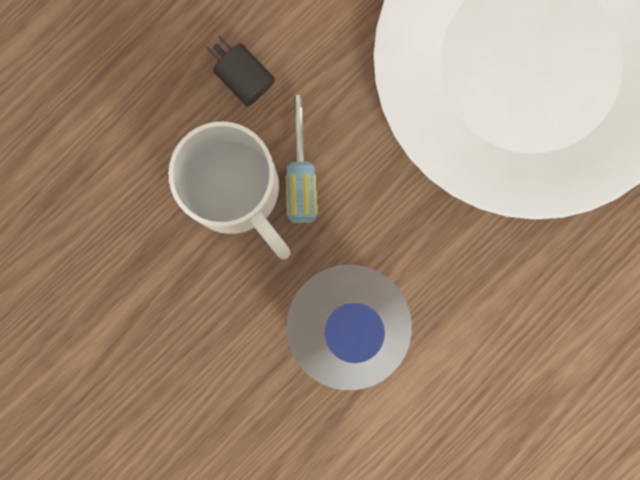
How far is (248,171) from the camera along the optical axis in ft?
2.72

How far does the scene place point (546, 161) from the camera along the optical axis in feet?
2.71

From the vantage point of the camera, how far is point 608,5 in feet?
2.74

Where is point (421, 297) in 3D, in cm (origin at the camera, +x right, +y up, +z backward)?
(7.9, -4.5, -82.8)

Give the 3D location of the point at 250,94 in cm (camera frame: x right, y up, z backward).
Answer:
(-5.3, 11.2, -81.2)

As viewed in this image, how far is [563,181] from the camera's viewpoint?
820 millimetres

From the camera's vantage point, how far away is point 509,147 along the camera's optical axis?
2.723ft

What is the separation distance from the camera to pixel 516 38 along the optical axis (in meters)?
0.83

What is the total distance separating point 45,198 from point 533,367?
40.5 centimetres

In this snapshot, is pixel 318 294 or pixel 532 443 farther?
pixel 532 443

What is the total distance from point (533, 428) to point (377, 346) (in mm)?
339

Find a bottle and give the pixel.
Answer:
[349,327]

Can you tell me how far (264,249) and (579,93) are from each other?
0.28 metres

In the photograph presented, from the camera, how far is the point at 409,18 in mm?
826

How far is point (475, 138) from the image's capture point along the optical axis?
83.0 centimetres

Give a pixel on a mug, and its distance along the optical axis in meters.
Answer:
(227,181), 0.829 meters

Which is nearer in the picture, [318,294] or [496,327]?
[318,294]

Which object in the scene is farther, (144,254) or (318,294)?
(144,254)

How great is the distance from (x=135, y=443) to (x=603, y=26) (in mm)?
492
